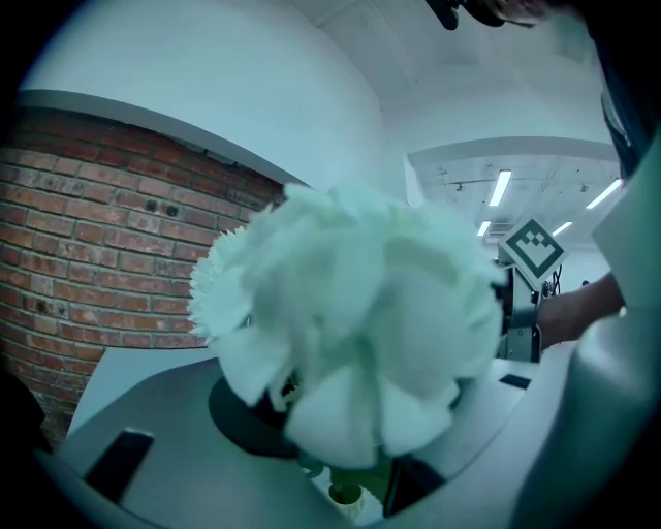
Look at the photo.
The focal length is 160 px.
Hey, which is nearer the camera, point column 272, row 199 or point column 340, row 134?
point column 272, row 199

Which of these is closer to the viewer: point column 193, row 213 or point column 220, row 223?
point column 193, row 213

Depth reading at point column 407, row 149? A rough figure will do.
108cm

Let me know the depth of point column 461, row 209. A rough figure will do.
307cm

does the camera sit more than 99cm from point column 443, row 173
True or false?
true

